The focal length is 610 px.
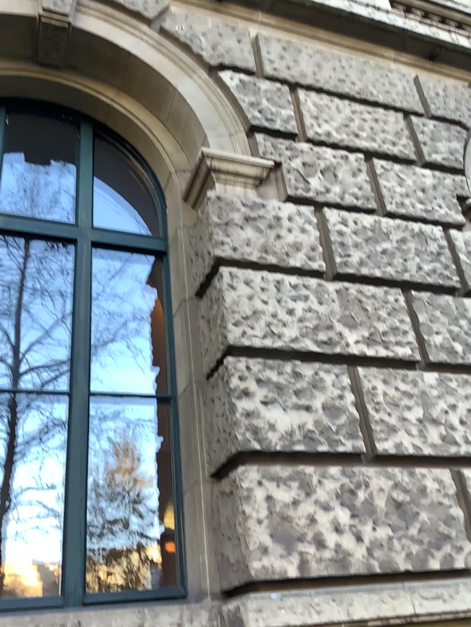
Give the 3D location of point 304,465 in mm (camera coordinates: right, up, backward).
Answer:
(298, -663, -2632)

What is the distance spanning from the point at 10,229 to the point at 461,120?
333 centimetres

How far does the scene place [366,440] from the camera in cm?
283

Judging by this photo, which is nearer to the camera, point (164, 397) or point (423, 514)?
point (423, 514)

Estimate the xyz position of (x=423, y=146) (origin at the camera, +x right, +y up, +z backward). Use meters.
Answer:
(1.31, 1.16, -4.24)

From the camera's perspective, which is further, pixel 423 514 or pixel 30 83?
pixel 30 83

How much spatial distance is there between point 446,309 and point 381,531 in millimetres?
1410

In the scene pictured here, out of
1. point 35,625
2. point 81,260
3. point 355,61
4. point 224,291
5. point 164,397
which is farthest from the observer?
point 355,61

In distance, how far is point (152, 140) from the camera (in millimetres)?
3901

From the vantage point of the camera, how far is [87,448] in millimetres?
2979

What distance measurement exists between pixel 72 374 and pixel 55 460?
0.44 meters

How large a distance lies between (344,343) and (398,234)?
37.8 inches

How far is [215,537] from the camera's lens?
264cm

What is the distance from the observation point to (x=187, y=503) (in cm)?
283

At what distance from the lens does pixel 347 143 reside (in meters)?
3.96

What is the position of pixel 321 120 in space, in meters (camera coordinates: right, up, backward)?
(0.56, 1.26, -4.00)

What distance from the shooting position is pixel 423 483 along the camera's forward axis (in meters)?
2.82

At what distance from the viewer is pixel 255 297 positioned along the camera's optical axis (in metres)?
3.01

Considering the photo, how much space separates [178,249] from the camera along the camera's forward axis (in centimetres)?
346

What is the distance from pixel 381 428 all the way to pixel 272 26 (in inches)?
120

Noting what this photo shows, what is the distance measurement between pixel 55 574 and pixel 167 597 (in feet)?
1.67

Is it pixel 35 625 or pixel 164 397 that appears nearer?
pixel 35 625

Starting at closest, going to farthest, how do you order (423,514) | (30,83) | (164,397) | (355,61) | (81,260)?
(423,514), (164,397), (81,260), (30,83), (355,61)
